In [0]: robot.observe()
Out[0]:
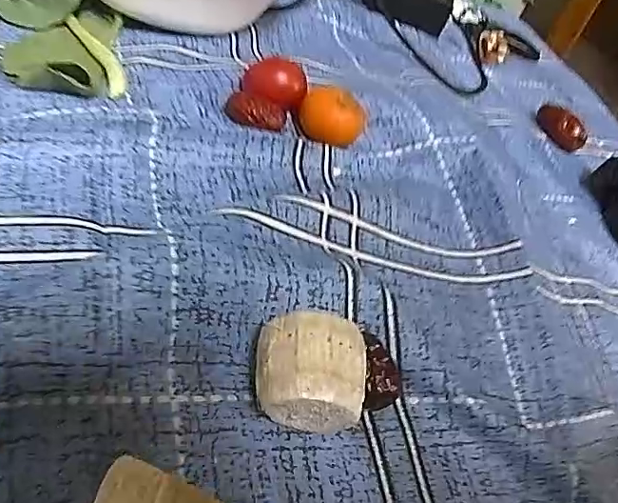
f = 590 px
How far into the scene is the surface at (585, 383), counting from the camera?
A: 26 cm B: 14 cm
A
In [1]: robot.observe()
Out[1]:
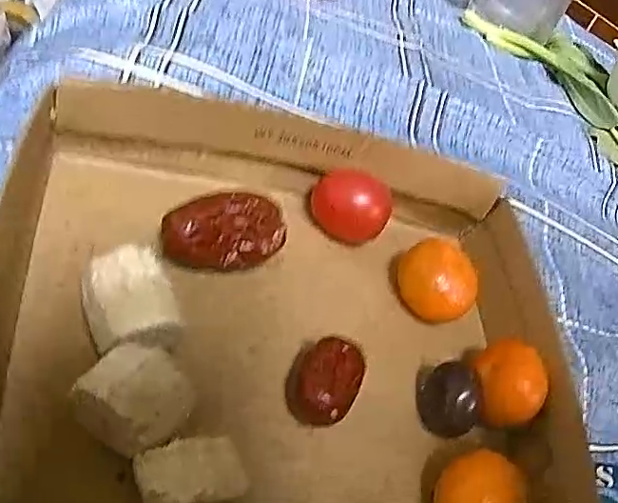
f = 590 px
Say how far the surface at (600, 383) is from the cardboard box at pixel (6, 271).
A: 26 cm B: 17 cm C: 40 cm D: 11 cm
A
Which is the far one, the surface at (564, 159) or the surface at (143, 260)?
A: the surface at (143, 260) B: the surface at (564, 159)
B
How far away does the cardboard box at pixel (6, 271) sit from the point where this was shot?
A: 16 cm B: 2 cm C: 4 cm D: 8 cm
A
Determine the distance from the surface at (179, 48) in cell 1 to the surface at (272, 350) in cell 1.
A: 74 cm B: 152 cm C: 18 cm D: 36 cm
C
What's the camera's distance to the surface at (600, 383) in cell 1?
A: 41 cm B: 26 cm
B
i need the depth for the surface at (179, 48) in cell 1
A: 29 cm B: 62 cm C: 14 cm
A
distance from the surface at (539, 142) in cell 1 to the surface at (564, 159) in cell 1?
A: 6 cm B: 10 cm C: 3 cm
C
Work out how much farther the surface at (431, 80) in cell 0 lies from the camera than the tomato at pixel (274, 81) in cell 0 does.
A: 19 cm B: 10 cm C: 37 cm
B
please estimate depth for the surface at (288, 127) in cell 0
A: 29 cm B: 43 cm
A
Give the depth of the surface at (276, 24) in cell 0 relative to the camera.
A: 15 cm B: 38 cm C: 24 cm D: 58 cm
B
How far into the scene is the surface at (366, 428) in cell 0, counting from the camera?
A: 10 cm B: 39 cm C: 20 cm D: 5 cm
C
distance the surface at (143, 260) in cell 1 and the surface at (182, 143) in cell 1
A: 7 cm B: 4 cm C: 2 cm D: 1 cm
A
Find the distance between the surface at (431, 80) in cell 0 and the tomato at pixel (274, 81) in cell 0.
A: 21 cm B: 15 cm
B
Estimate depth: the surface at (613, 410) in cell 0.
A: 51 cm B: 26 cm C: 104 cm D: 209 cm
B
